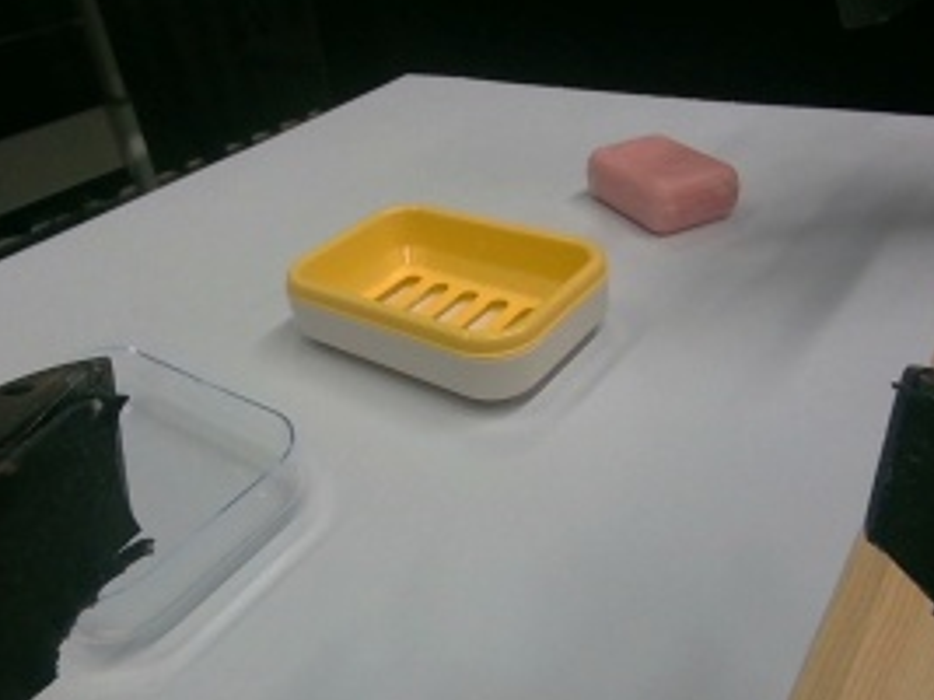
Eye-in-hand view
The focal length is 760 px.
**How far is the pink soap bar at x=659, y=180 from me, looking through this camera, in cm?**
40 centimeters

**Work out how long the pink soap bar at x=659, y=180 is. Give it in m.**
0.08 meters

